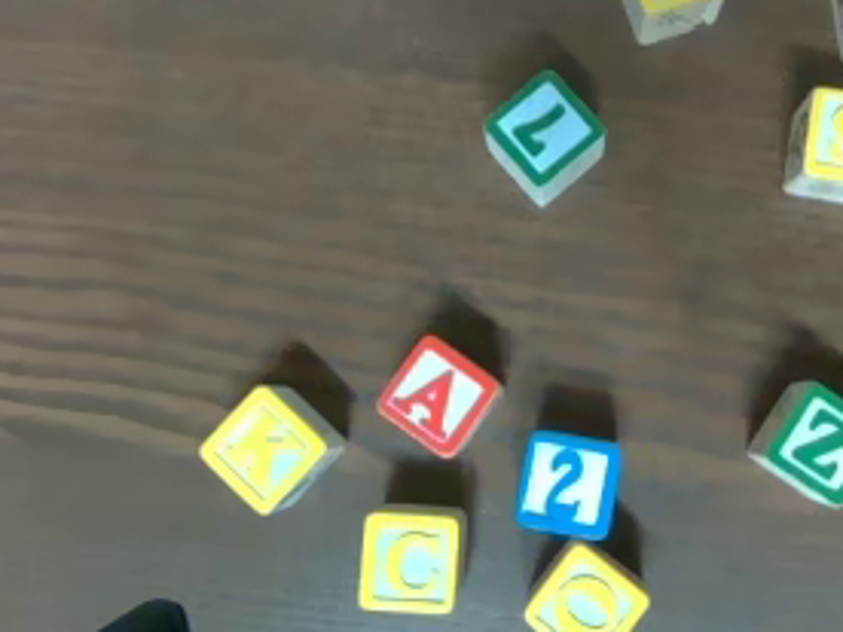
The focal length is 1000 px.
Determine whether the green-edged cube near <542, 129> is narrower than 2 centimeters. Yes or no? No.
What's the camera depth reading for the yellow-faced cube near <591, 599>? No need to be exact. 31 centimeters or so.
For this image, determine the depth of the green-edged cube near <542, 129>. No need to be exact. I'd say 32 centimeters.
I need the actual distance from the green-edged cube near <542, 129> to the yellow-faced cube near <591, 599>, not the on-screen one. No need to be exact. Close to 15 centimeters.
